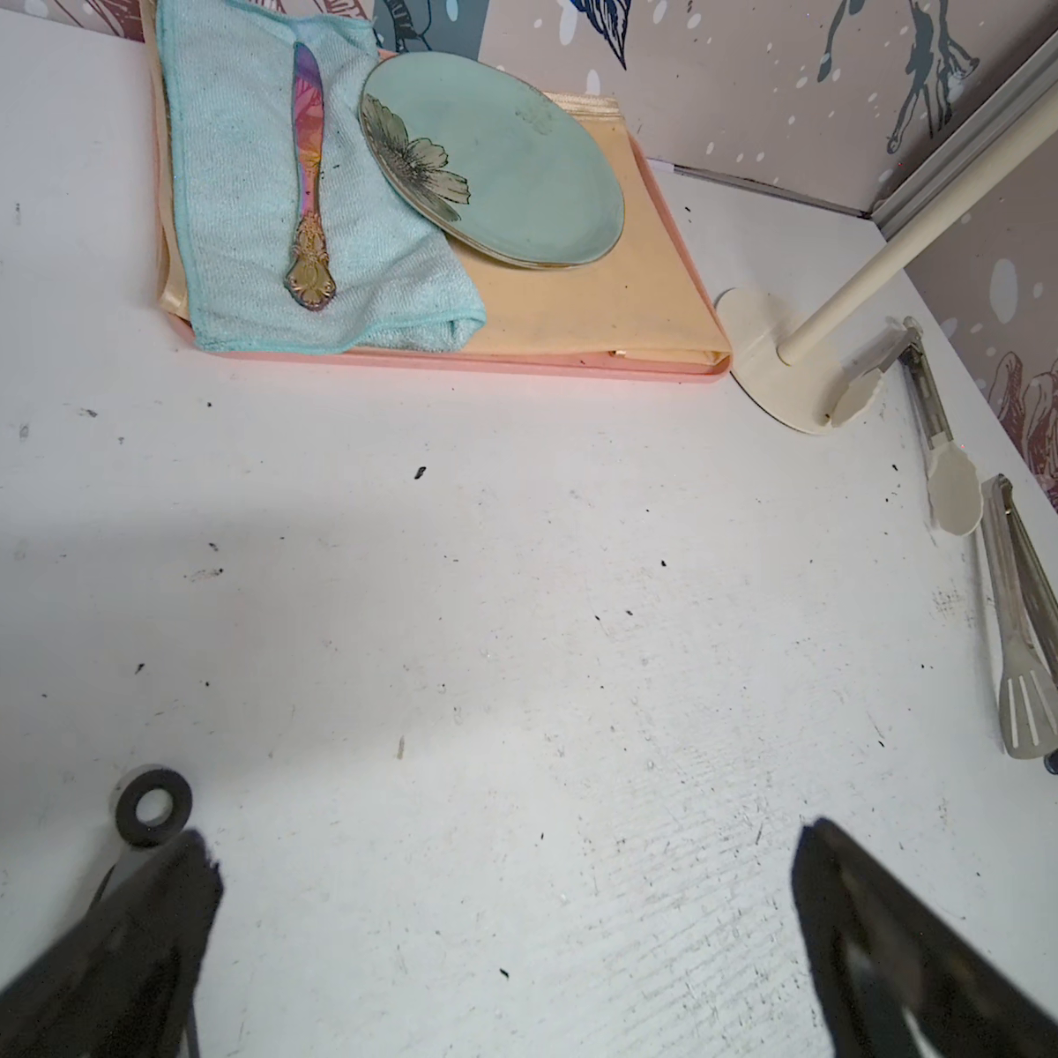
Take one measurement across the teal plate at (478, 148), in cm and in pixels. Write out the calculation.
Physical size ≈ 19.8 cm
Edge pixels: (371, 73), (611, 248)
Size in the image = √((611 − 371)² + (248 − 73)²) = 297 px
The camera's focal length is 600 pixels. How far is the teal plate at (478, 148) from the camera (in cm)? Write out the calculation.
Depth = focal length × physical size ÷ size in the image = 600 × 19.8 ÷ 297 = 40.0 cm
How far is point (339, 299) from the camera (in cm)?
32.3
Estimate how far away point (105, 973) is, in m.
0.071
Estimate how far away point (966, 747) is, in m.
0.386
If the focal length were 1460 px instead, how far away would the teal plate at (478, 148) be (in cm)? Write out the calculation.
Depth = focal length × physical size ÷ size in the image = 1460 × 19.8 ÷ 297 = 97.3 cm
